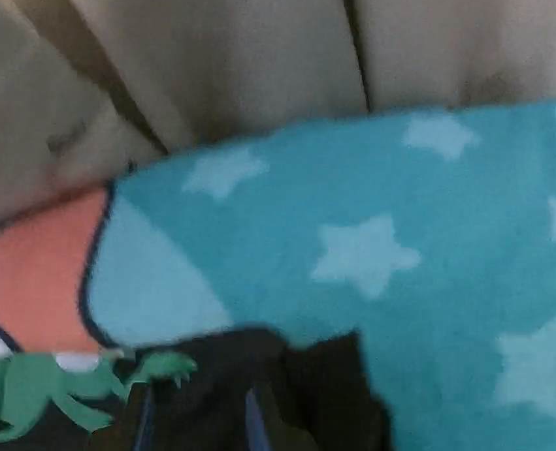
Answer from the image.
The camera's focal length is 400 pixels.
Which sits further from the lens, the surface at column 491, row 61 or the surface at column 417, row 258?

The surface at column 491, row 61

Please give distance of the surface at column 421, row 94 from the surface at column 417, row 258. Report lengths in cm.

Roughly 15.4 centimetres

Please report the distance between the lens and the surface at column 170, row 192. Report lengths in cm.

Roughly 26.3 centimetres

Estimate how far from the lens the surface at column 220, row 220 is. Report lengths in cm.

Roughly 24.2 centimetres

Who's closer to the camera, the surface at column 225, row 66 or the surface at column 76, row 64?

The surface at column 76, row 64

What depth does the camera see the surface at column 421, row 94 at (cm)?

Roughly 29.4 centimetres

